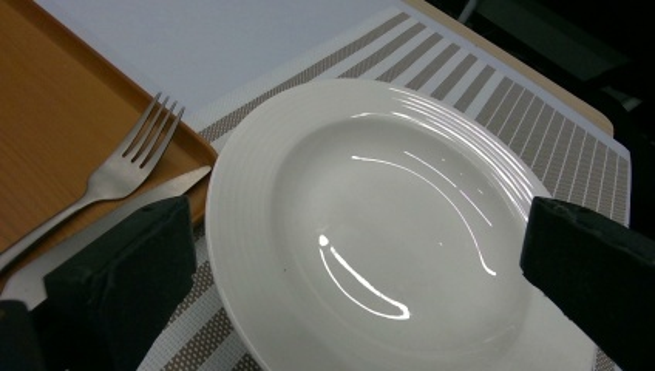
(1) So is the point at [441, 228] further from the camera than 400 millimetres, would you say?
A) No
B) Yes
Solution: A)
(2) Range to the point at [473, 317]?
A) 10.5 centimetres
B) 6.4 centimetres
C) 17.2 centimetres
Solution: C)
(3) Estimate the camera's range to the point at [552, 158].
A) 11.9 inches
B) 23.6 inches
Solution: A)
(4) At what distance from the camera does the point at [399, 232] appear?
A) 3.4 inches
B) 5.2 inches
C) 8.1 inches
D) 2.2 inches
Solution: C)
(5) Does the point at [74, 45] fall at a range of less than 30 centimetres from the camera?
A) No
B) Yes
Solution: B)
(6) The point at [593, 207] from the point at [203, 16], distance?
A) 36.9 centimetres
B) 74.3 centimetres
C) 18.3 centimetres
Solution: A)
